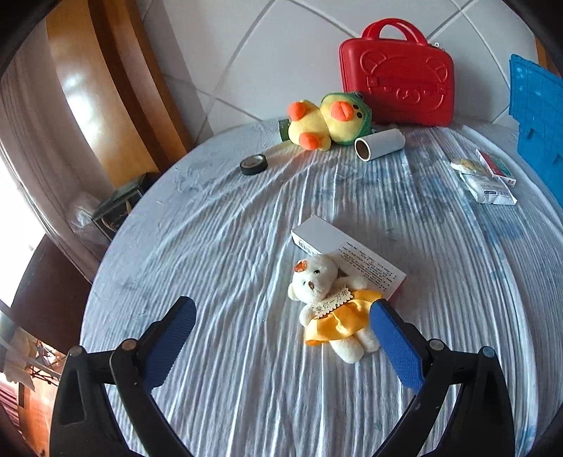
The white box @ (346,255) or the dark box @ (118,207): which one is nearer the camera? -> the white box
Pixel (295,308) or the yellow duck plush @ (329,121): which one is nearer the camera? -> pixel (295,308)
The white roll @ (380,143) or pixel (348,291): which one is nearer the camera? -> pixel (348,291)
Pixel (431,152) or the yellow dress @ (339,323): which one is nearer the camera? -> the yellow dress @ (339,323)
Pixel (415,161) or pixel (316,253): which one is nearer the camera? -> pixel (316,253)
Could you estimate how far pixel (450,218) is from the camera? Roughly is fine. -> 24 centimeters
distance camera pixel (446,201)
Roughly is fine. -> 26 centimeters
